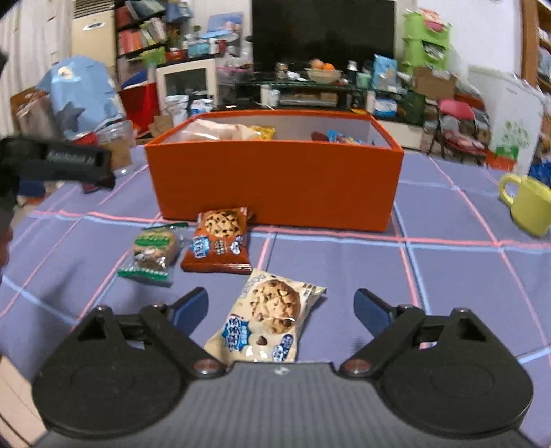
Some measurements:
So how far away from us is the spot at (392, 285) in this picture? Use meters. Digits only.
0.227
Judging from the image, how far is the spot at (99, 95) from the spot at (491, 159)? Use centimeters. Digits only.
253.8
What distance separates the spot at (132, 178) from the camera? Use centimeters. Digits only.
43.2
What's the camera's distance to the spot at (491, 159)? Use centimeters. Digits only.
128.7
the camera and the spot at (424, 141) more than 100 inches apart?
No.
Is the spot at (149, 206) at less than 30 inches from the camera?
Yes.
